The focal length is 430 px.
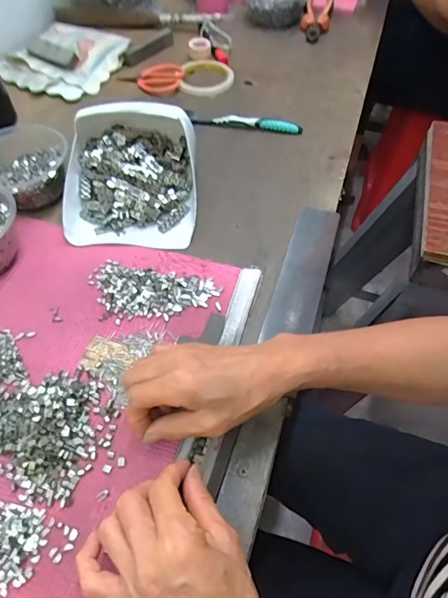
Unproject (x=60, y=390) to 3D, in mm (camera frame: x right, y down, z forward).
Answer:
(-144, 80, 375)

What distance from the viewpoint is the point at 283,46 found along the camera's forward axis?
80.0 cm

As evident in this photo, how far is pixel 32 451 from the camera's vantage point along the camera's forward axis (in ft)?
1.135

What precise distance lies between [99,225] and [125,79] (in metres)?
0.352

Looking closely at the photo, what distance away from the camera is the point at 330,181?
1.864 feet

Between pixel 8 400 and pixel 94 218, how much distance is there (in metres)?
0.230

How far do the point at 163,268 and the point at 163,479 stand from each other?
238 millimetres

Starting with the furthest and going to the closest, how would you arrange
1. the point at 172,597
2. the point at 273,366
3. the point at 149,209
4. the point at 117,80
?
the point at 117,80, the point at 149,209, the point at 273,366, the point at 172,597

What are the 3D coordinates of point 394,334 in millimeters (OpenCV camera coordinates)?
(141, 30, 352)

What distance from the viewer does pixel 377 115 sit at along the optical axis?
1597mm

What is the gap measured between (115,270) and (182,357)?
0.608ft

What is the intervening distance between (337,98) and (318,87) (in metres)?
0.040

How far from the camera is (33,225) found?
50.6 centimetres

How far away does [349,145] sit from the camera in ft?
1.984

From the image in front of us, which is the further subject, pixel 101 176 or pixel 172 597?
pixel 101 176

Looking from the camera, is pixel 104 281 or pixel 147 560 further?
pixel 104 281

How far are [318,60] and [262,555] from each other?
77.9 centimetres

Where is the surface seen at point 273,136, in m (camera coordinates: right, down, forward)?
(0.073, -0.240, 0.629)

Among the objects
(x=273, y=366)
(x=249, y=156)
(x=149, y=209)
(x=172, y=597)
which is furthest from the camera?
(x=249, y=156)

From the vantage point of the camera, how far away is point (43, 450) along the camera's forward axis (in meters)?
0.347

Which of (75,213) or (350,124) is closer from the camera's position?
(75,213)

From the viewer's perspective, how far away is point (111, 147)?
20.61 inches

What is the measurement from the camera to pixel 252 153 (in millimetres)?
597
